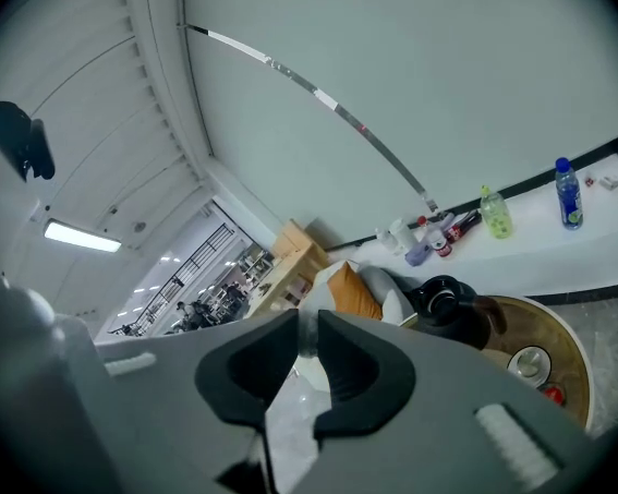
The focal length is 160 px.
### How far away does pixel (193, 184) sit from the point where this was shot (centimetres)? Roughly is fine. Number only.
259

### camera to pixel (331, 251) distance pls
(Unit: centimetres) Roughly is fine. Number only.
192

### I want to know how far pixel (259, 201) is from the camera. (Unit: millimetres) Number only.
2090

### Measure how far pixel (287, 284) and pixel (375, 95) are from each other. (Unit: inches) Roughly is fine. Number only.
51

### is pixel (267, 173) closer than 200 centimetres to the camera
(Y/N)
Y.

